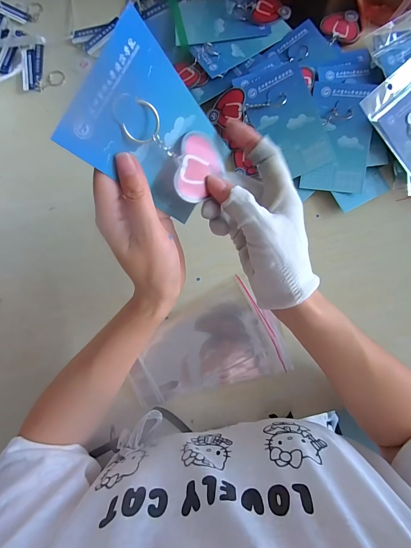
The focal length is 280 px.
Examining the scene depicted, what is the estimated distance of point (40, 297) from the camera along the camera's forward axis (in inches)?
14.73

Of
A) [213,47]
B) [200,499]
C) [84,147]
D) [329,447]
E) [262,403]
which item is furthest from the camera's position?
[213,47]

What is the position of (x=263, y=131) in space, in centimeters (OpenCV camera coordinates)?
(7.7, -18.8, 36.8)

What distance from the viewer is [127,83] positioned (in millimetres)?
162

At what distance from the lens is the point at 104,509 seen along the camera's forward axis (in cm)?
21.5

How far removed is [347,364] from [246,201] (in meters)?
0.174

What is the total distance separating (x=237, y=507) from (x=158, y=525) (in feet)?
0.187

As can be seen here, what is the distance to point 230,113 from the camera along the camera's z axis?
1.214ft

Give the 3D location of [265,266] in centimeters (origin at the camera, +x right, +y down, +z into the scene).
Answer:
(4.6, -0.6, 21.5)

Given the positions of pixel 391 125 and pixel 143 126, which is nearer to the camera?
pixel 143 126

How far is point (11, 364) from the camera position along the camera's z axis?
371 mm

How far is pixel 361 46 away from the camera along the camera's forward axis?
39.5cm

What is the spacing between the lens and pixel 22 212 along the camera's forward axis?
39.6cm

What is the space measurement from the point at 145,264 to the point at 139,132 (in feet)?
0.294

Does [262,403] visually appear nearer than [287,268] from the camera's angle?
No

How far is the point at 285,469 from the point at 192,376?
167 mm

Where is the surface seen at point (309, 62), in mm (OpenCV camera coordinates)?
(140, -284, 373)

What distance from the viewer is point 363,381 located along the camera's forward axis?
0.255 m

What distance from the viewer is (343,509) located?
0.177 metres

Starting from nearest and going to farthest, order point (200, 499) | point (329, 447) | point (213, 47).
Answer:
point (200, 499), point (329, 447), point (213, 47)

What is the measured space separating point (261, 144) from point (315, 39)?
28.3cm
